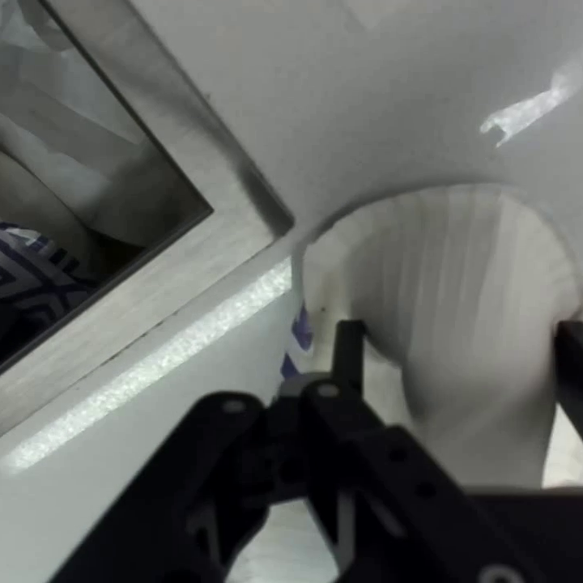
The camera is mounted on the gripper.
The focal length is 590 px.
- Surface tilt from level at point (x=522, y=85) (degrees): 0
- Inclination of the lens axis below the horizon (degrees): 67
